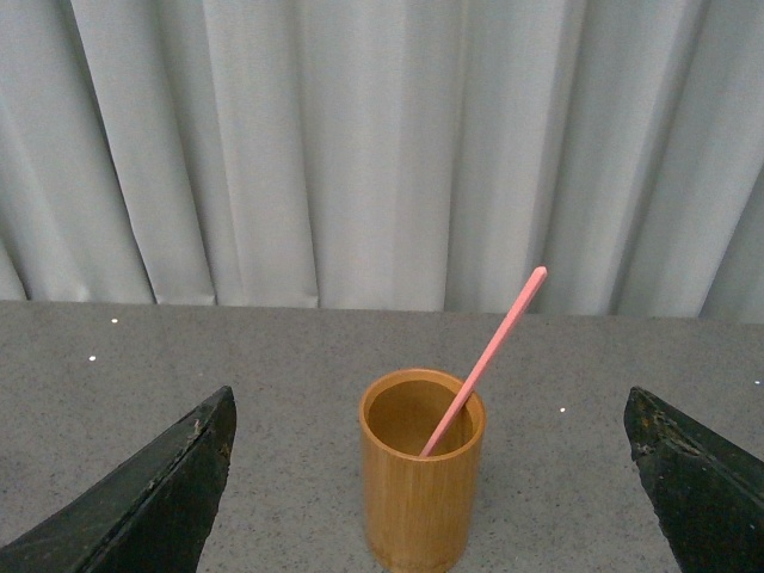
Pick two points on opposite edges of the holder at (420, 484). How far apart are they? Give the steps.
Actual span ≈ 7.4 cm
Opposite edges: (363, 470), (478, 470)
Span in the image = 478 − 363 = 115 px
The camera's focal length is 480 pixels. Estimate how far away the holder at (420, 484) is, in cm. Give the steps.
Depth = focal length × actual span / span in the image = 480 × 7.4 / 115 = 30.9 cm
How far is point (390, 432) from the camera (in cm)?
34.4
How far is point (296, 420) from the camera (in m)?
0.469
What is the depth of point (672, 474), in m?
0.085
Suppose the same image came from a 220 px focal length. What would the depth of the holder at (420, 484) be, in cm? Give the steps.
Depth = focal length × actual span / span in the image = 220 × 7.4 / 115 = 14.2 cm
